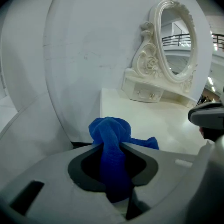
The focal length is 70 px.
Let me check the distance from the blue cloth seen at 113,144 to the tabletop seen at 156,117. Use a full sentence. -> distance from the blue cloth seen at 113,144 to the tabletop seen at 156,117 is roughly 20.5 centimeters
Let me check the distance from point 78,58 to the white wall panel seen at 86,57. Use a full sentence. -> distance from point 78,58 to the white wall panel seen at 86,57 is roughly 3.8 centimeters
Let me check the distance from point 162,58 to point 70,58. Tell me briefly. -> distance from point 162,58 to point 70,58 is roughly 49.8 centimeters
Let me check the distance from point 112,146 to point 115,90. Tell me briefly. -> distance from point 112,146 to point 115,90 is roughly 32.7 centimeters
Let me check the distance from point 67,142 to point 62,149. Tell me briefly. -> distance from point 67,142 to point 62,149 is roughly 12.3 centimeters
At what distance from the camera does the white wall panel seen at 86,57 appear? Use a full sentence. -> Relative to the camera, the white wall panel seen at 86,57 sits at a depth of 26.6 centimeters.
